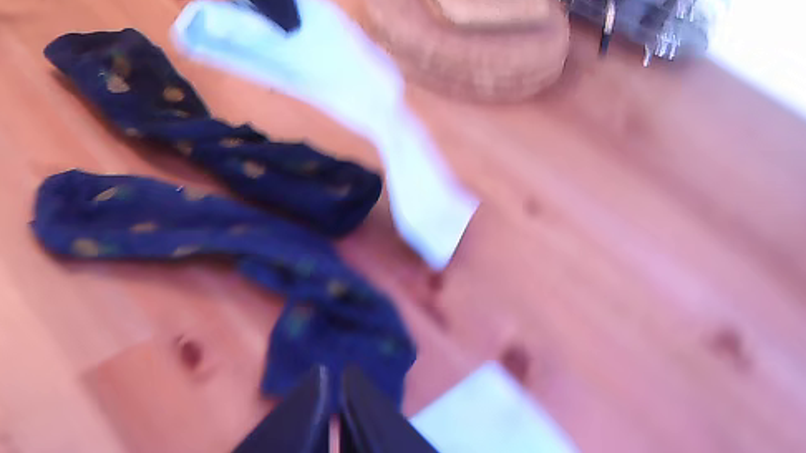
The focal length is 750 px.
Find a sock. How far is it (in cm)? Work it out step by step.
Location: (327, 65)
Edge pixels: (230, 2), (471, 212)
Size in pixels = sqrt((471 - 230)^2 + (212 - 2)^2) = 320 px
Real size: about 19.0 cm
Distance = focal length * real size / size in pixels = 750 * 19.0 / 320 = 44.5 cm
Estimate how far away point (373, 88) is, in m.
0.43
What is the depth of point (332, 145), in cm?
54.3
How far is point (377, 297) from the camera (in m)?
0.41
